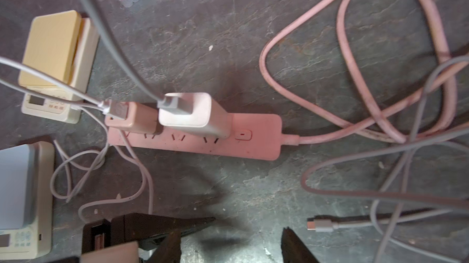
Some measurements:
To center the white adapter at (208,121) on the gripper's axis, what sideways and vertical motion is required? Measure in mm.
left: 16; up: 40
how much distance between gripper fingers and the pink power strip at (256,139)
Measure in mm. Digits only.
105
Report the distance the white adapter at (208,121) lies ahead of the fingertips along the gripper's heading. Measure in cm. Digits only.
6.3
